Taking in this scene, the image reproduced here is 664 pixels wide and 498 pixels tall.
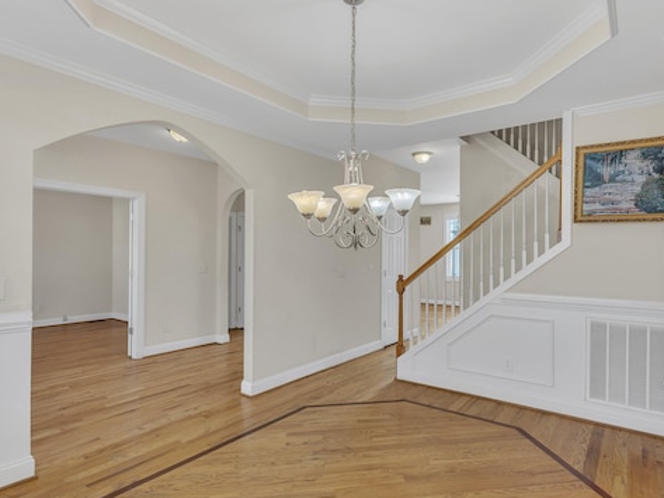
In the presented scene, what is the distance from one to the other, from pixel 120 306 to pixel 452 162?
670 centimetres

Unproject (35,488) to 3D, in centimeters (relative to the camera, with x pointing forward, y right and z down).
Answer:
(237, -166, 135)

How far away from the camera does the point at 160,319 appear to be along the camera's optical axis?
5394mm

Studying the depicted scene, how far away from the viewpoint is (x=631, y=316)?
2931mm

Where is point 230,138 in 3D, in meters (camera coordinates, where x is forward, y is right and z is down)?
(3.66, -0.88, -0.97)

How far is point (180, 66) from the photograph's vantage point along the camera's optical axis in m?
2.65

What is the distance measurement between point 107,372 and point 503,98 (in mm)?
4774

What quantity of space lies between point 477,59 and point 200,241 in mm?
4364

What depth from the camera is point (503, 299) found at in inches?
140

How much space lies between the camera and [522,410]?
335 cm

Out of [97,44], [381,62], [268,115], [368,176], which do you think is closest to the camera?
[97,44]

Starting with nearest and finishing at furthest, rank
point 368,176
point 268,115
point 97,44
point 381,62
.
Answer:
1. point 97,44
2. point 381,62
3. point 268,115
4. point 368,176

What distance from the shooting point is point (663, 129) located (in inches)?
111

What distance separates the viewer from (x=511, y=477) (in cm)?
235

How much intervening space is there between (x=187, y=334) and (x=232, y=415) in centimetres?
261

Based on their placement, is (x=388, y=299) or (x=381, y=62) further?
(x=388, y=299)

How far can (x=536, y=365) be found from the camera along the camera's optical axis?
11.1 ft

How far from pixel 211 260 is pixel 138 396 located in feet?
8.15

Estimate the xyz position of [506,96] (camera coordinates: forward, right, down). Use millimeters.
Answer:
(3059, 1325, -1159)

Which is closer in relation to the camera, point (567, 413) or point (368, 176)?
point (567, 413)

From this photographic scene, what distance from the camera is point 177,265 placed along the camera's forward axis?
5.59 metres

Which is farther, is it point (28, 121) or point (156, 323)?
point (156, 323)

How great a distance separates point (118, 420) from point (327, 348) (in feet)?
7.06
